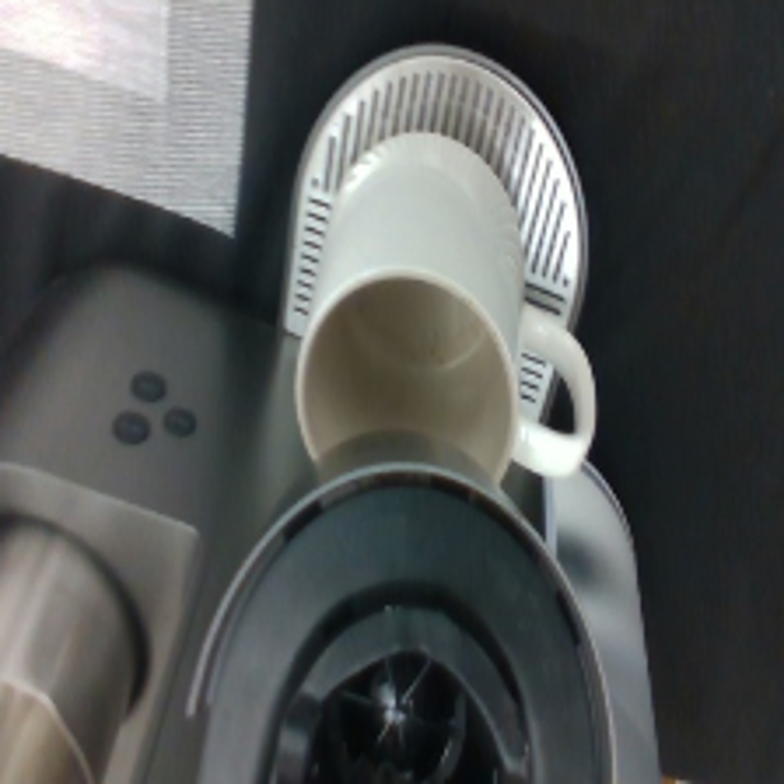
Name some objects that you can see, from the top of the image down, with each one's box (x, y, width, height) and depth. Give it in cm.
1. gray woven placemat: [0, 0, 252, 234], 44.8 cm
2. white mug: [294, 133, 301, 347], 44.4 cm
3. black coffee machine: [0, 266, 658, 518], 36.5 cm

